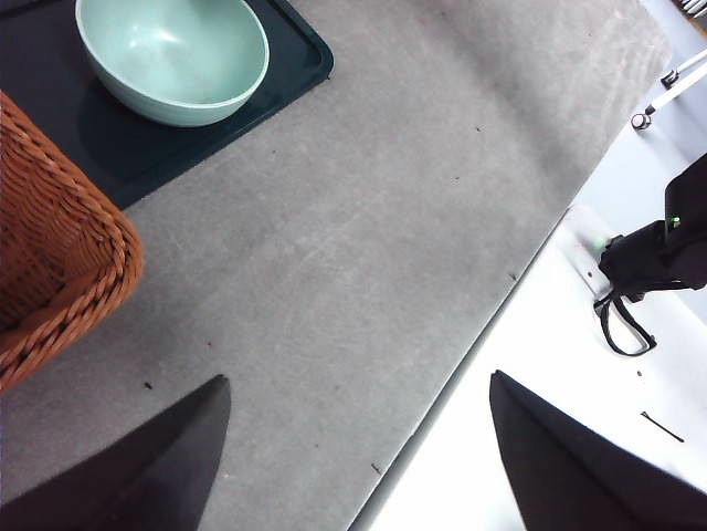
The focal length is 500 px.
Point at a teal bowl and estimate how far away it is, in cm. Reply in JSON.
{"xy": [182, 61], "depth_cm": 38.7}
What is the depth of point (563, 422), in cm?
9.5
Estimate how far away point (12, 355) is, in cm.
22.3
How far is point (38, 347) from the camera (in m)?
0.229
